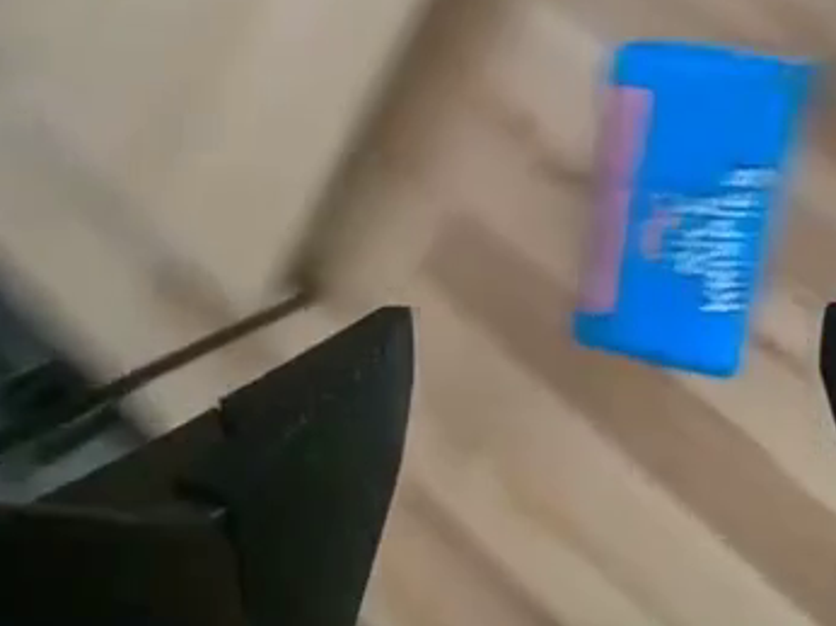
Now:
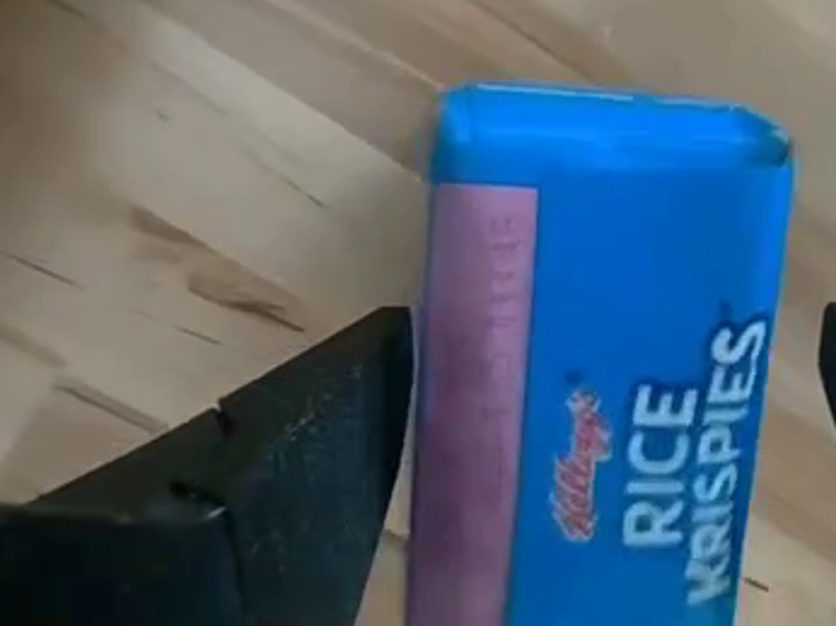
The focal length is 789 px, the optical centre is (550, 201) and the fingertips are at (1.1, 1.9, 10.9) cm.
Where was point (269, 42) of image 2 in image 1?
[596, 12]
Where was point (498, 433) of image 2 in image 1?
[618, 208]
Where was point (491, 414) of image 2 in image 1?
[616, 198]
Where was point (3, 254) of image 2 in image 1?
[433, 143]
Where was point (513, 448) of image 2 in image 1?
[624, 215]
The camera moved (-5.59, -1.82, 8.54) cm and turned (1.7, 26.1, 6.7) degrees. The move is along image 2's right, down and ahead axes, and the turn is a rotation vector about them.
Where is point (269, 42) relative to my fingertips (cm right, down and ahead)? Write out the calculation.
In image 1: (596, 12)
Lens distortion: small
Corrected for the turn = (596, 12) rotated by (-1.7, -26.1, -6.7) degrees = (197, 39)
Shift in x = 197 − 269 = -72 px
Pixels from centre = 197 − 550 = -353 px
Depth = (focal length × move right − pixels from centre × move ahead) ÷ shift = (789 × (-5.59) − (-353) × 8.54) ÷ (-72) = (-4410.51 − (-3014.62)) ÷ (-72) = -1395.89 ÷ (-72) = 19.4 cm
Right of the camera = (x − centre x) × depth ÷ focal length = (269 − 550) × 19.4 ÷ 789 = -6.9 cm
Down from the camera = (y − centre y) × depth ÷ focal length = (42 − 201) × 19.4 ÷ 789 = -3.9 cm
From the fingertips = (right, down, depth) − fingertips = (-6.9, -3.9, 19.4) − (1.1, 1.9, 10.9) = (-8.0, -5.8, 8.5) cm
If I closed now, would that point be between the fingertips? no
